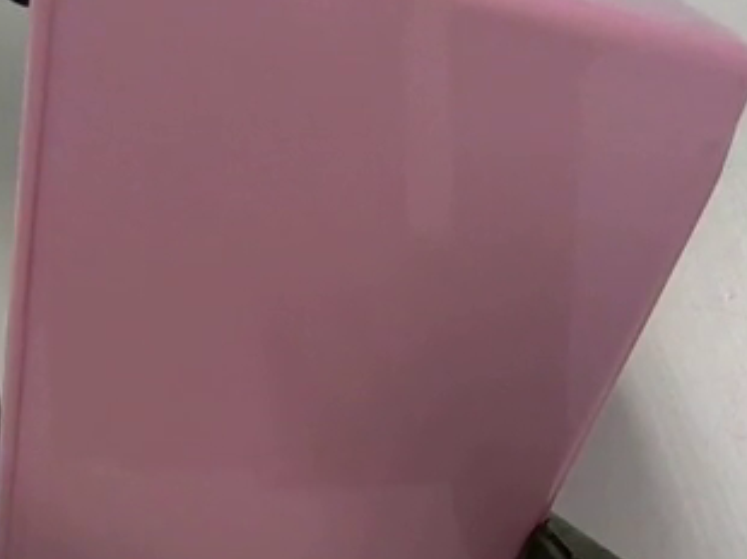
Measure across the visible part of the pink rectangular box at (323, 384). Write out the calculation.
Actual span ≈ 7.2 cm
Opposite edges: (9, 355), (597, 410)
Span in pixels = √((597 − 9)² + (410 − 355)²) = 591 px
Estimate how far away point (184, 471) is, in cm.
11.8
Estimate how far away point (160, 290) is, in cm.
10.4
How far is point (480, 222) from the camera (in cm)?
10.2
